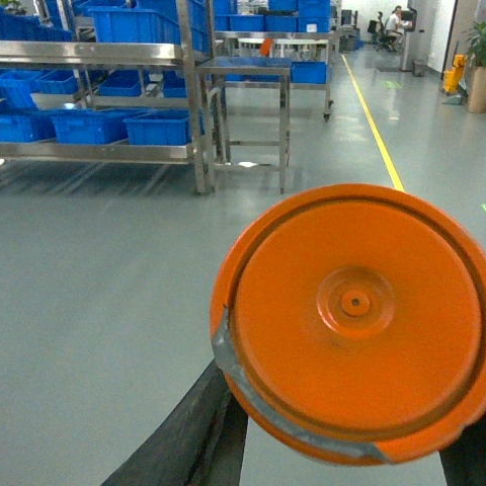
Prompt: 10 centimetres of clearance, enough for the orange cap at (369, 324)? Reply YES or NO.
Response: YES

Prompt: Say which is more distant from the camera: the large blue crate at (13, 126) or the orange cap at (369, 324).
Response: The large blue crate

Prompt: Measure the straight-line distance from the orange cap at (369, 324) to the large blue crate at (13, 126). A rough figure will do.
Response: 295 centimetres

